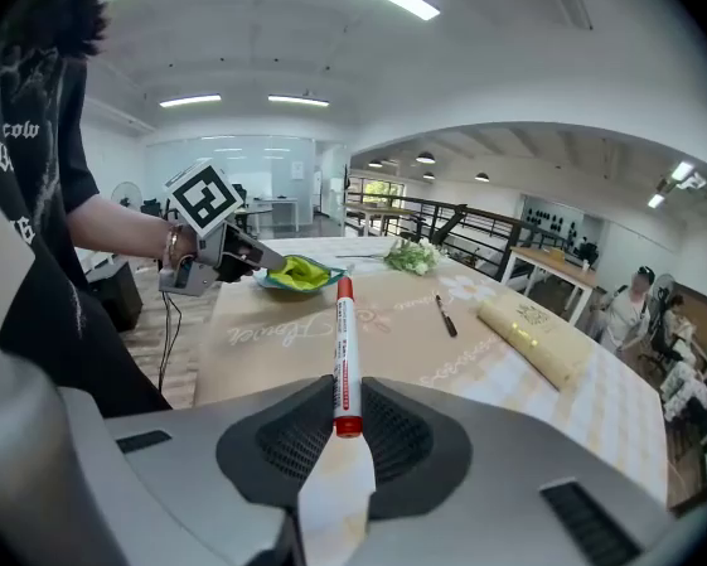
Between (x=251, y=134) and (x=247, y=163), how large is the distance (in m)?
0.73

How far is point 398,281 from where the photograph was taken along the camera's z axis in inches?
19.44

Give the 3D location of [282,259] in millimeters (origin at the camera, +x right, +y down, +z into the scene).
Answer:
(-108, -37, 280)

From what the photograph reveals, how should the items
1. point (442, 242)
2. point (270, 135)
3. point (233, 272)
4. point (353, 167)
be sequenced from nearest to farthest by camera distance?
1. point (233, 272)
2. point (442, 242)
3. point (270, 135)
4. point (353, 167)

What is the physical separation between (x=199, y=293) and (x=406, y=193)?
21.017 ft

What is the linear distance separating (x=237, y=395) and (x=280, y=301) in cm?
20.2

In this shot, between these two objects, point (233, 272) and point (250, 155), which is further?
point (250, 155)

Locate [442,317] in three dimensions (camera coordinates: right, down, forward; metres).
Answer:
(0.181, 0.068, 0.363)

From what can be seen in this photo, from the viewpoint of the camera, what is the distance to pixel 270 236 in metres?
3.94

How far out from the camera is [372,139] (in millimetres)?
3947

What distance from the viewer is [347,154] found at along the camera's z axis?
473.7 cm

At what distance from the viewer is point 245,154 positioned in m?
3.70

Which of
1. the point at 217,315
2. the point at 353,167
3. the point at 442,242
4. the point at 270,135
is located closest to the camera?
the point at 217,315

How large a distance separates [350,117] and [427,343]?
5.96 metres

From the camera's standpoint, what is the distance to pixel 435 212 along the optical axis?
9.442 feet

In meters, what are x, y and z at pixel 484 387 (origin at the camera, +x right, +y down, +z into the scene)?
(0.181, 0.143, 0.214)

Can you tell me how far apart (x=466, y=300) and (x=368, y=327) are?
281 mm

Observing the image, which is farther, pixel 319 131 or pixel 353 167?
pixel 353 167

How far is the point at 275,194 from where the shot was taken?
4.36 meters

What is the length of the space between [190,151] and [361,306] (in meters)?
5.72

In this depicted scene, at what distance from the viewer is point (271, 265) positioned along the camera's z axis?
269 millimetres

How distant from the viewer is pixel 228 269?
0.818 feet

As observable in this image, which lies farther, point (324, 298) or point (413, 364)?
point (324, 298)
